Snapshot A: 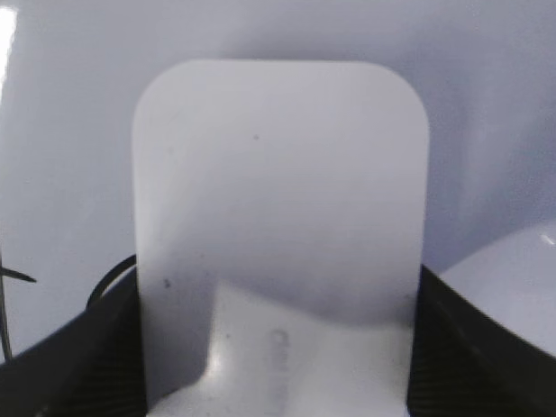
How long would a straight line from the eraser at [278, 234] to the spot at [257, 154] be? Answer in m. Approx. 0.019 m.
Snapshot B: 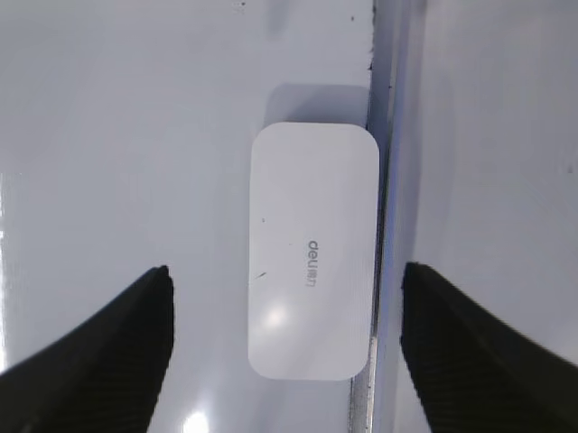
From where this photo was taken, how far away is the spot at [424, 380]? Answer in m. Approx. 0.105 m.
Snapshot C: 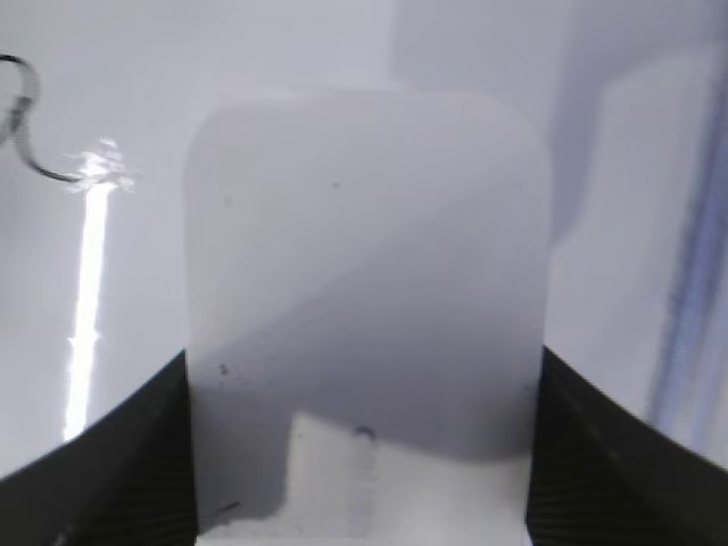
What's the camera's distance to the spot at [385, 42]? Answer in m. Approx. 0.218 m.
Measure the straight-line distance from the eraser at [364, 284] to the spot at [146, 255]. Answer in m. Approx. 0.174 m.
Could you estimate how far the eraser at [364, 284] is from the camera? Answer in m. Approx. 0.103 m.
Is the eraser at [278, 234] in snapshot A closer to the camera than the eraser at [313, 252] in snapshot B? Yes.
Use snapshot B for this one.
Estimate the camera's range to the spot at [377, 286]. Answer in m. Approx. 0.251 m.
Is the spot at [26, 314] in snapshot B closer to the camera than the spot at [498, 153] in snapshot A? No.
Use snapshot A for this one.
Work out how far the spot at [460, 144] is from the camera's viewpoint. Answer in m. Approx. 0.124 m.
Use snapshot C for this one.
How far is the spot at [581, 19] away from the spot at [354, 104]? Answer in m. Approx. 0.146 m.
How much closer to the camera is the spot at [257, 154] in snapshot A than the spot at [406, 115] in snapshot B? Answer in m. 0.142 m.
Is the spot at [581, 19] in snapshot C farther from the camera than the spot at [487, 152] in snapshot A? Yes.
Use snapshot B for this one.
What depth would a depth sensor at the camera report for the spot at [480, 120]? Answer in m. Approx. 0.241 m.
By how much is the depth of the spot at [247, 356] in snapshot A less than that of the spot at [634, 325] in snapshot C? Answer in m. 0.117 m.
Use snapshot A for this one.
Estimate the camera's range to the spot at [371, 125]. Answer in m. Approx. 0.096 m.
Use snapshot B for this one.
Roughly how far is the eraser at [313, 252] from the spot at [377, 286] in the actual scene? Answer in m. Approx. 0.056 m.
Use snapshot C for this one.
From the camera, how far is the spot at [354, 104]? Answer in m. Approx. 0.101 m.
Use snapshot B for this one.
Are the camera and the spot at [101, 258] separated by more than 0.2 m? Yes.
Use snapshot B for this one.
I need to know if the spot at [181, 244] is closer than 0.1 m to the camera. No.
